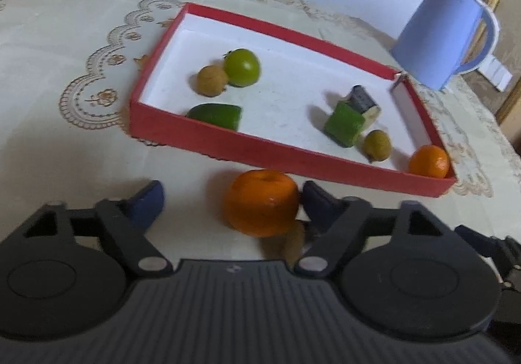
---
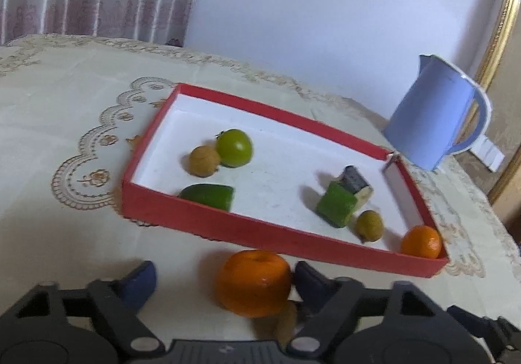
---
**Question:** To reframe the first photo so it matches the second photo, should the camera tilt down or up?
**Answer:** up

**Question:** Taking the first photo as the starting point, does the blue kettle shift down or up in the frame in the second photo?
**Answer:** down

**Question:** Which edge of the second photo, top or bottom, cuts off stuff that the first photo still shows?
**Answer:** bottom

